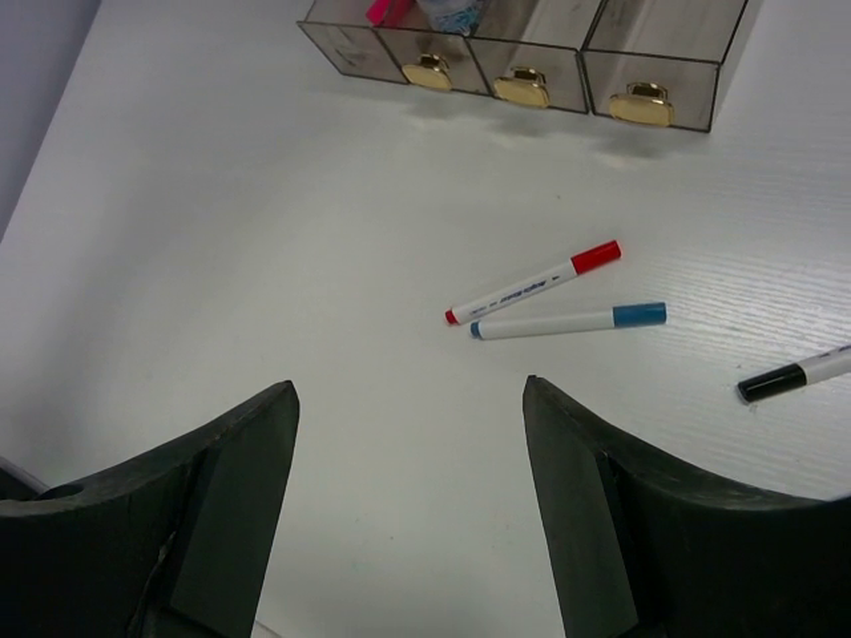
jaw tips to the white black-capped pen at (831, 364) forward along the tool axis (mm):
75
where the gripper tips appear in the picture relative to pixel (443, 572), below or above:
above
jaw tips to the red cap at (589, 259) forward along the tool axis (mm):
166
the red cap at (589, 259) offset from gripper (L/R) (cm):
11.0 to the right
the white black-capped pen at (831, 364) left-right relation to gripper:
right
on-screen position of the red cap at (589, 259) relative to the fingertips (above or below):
above
